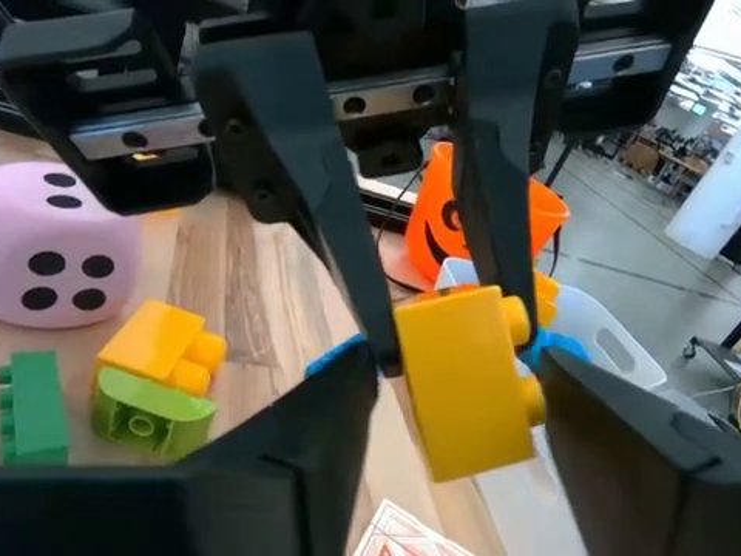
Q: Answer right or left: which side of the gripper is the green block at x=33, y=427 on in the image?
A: Left
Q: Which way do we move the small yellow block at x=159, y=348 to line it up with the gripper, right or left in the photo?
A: Right
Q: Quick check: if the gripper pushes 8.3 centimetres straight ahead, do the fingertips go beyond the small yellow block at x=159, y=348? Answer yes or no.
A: No
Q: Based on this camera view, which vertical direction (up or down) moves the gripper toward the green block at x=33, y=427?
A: Down
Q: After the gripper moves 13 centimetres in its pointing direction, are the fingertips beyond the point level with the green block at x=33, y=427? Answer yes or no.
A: Yes
